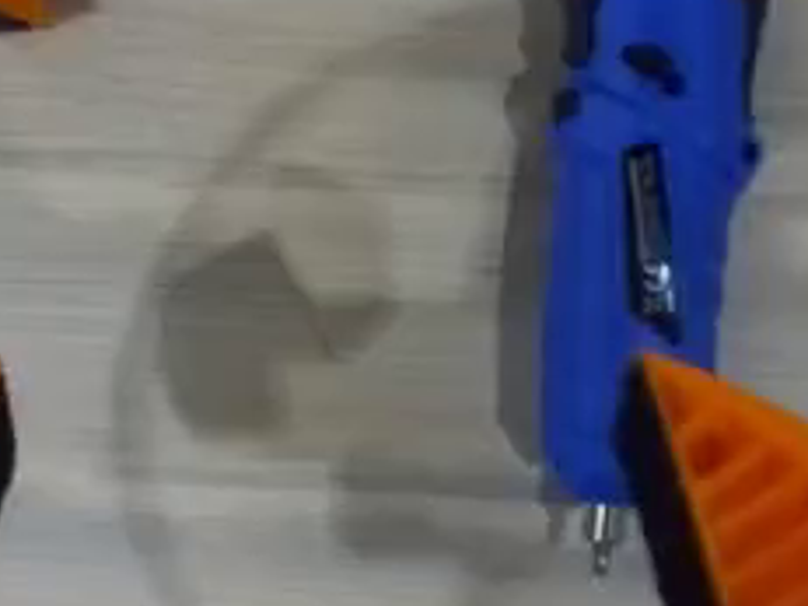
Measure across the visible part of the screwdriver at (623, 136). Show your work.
True size ≈ 5.2 cm
Opposite edges: (551, 133), (757, 144)
Apparent size = √((757 - 551)² + (144 - 133)²) = 206 px
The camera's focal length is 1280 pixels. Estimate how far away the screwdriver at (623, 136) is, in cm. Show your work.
Distance from the camera = focal length × true size / apparent size = 1280 × 5.2 / 206 = 32.3 cm
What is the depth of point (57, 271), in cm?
37.3
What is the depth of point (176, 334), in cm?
37.4
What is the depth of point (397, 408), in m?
0.375
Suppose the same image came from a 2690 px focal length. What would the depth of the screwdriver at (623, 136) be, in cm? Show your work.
Distance from the camera = focal length × true size / apparent size = 2690 × 5.2 / 206 = 67.9 cm
